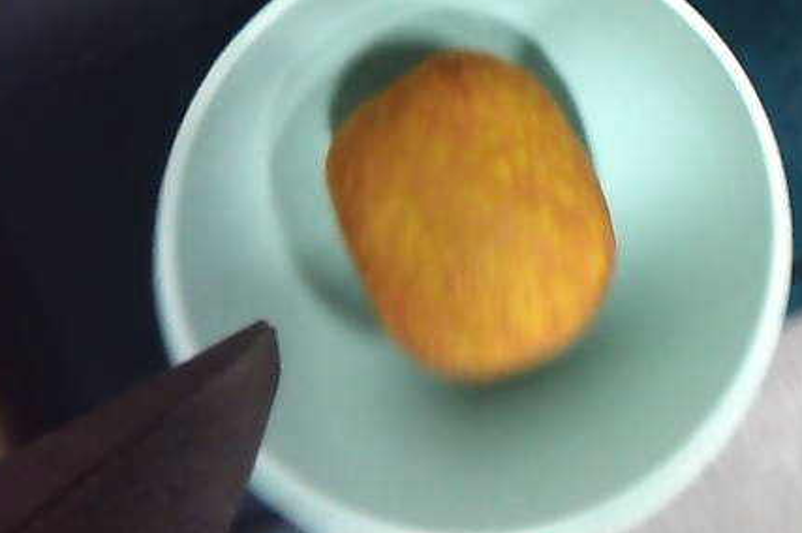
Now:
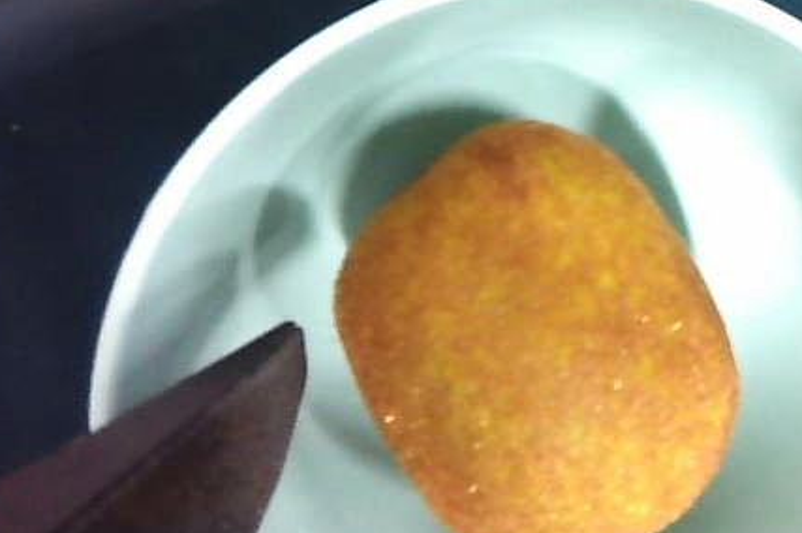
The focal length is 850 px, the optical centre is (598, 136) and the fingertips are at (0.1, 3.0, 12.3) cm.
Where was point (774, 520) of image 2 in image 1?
[635, 353]
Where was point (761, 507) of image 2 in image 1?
[626, 343]
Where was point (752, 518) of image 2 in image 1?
[618, 351]
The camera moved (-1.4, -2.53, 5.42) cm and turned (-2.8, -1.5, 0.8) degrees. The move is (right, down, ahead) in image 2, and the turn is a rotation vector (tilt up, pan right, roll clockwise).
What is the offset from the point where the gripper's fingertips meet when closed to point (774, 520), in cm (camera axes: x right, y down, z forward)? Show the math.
Match in image 1: (635, 353)
Lens distortion: small
Without the rotation = (635, 353) rotated by (2.8, 1.5, -0.8) degrees = (660, 309)
Shift in y = 309 − 520 = -211 px
Pixels from centre = 309 − 136 = 173 px
Depth = (focal length × move down − pixels from centre × move ahead) ÷ shift = (850 × (-2.53) − 173 × 5.42) ÷ (-211) = (-2150.5 − 937.66) ÷ (-211) = -3088.16 ÷ (-211) = 14.6 cm
Right of the camera = (x − centre x) × depth ÷ focal length = (774 − 598) × 14.6 ÷ 850 = 3.0 cm
Down from the camera = (y − centre y) × depth ÷ focal length = (520 − 136) × 14.6 ÷ 850 = 6.6 cm
Offset = (right, down, depth) − fingertips = (3.0, 6.6, 14.6) − (0.1, 3.0, 12.3) = (2.9, 3.6, 2.3) cm
Between the fingers? no
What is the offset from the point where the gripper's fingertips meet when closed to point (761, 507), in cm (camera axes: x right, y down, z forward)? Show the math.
Match in image 1: (626, 343)
Lens distortion: small
Without the rotation = (626, 343) rotated by (2.8, 1.5, -0.8) degrees = (650, 299)
Shift in y = 299 − 507 = -208 px
Pixels from centre = 299 − 136 = 163 px
Depth = (focal length × move down − pixels from centre × move ahead) ÷ shift = (850 × (-2.53) − 163 × 5.42) ÷ (-208) = (-2150.5 − 883.46) ÷ (-208) = -3033.96 ÷ (-208) = 14.6 cm
Right of the camera = (x − centre x) × depth ÷ focal length = (761 − 598) × 14.6 ÷ 850 = 2.8 cm
Down from the camera = (y − centre y) × depth ÷ focal length = (507 − 136) × 14.6 ÷ 850 = 6.4 cm
Offset = (right, down, depth) − fingertips = (2.8, 6.4, 14.6) − (0.1, 3.0, 12.3) = (2.7, 3.4, 2.3) cm
Between the fingers? no
